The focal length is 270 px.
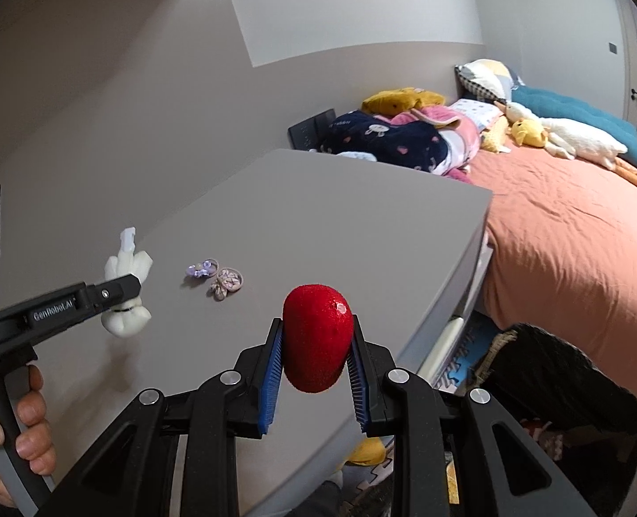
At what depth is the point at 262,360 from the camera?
0.084 meters

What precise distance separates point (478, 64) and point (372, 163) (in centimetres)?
165.4

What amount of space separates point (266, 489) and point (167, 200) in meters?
0.511

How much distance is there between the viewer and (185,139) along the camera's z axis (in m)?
0.453

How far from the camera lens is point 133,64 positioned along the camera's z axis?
30.3 cm

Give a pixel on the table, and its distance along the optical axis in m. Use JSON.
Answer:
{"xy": [359, 226], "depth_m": 0.336}

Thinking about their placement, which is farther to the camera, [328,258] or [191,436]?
[328,258]

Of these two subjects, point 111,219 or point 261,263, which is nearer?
point 261,263

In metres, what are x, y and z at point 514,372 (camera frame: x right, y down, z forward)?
(0.244, 0.142, 0.251)

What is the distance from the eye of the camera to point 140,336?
0.917 feet

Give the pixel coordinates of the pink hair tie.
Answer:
[226, 281]

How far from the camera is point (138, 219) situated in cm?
44.2

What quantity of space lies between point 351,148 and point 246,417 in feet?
1.982

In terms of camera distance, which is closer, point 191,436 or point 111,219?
point 191,436

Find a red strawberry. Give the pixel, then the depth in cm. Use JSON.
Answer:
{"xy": [317, 337], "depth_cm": 9.4}

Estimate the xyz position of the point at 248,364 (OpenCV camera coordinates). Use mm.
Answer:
(-24, 36, 85)

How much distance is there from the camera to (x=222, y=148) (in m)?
0.521

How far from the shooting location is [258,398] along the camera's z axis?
0.069 metres

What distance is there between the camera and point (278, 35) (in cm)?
47.7

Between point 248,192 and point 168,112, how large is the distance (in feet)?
0.763
